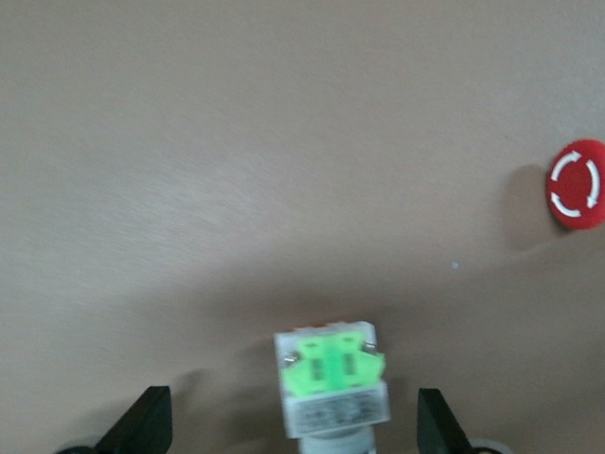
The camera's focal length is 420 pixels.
**Question:** I'd like the distance from the camera to the surface at (245, 9). Report lengths in cm. Just the number.
**Answer:** 18.7

**Question:** How much distance separates the camera from the surface at (119, 125)? Report lengths in cm. Just the number.
**Answer:** 17.8

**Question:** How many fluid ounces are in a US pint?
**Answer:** 16 fluid ounces

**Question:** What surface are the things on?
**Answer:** They are on a plain, smooth, greyish-beige surface.

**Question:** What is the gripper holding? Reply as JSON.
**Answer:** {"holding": null}

**Question:** Where along the depth axis is the surface at (569, 50), counting from the camera? Report lengths in cm. Just the number.
**Answer:** 20.2

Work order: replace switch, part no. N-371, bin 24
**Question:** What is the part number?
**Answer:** The part number is N-371.

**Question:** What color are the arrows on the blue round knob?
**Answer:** The knob is red; its arrows are white.

**Question:** From this vantage point, how far off is the surface at (10, 452)? Report lengths in cm. Just the number.
**Answer:** 16.4

